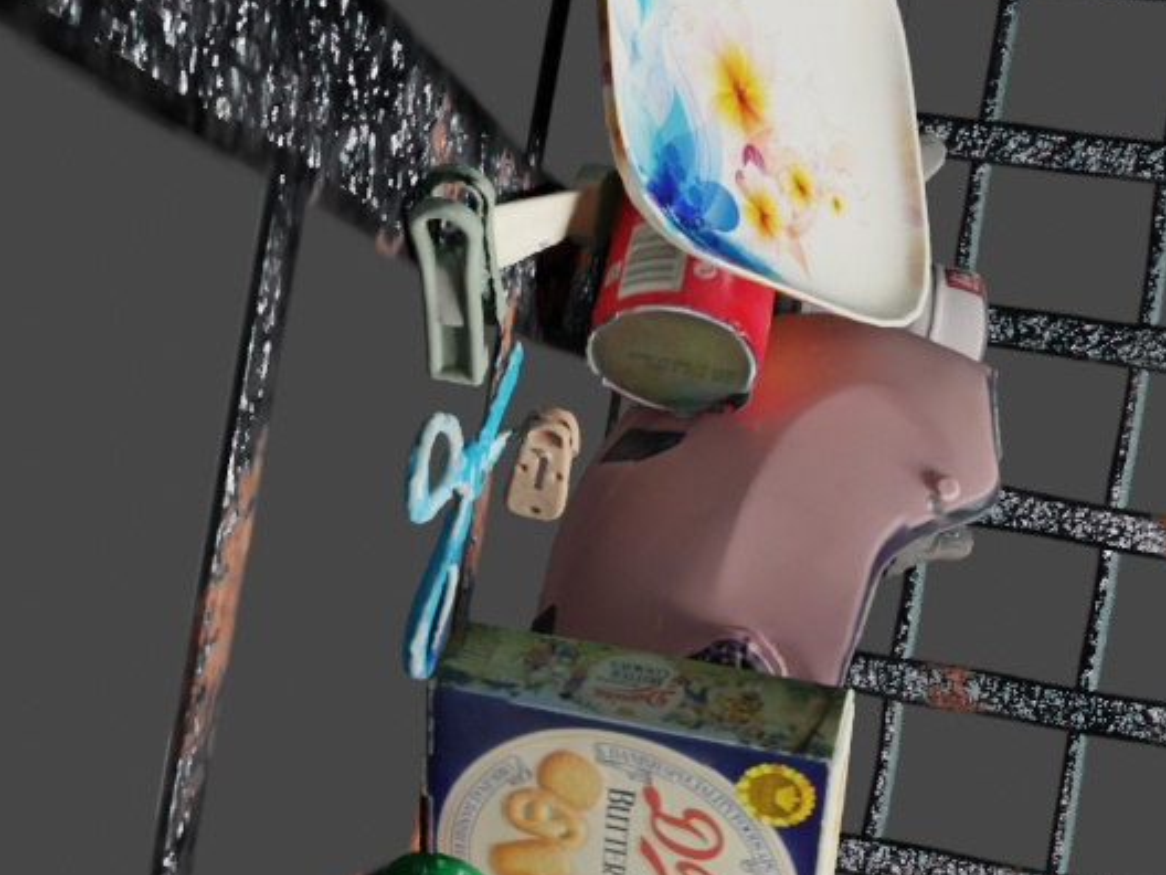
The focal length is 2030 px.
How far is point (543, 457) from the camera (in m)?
0.74
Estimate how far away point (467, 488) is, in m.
0.68
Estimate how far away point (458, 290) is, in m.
0.60
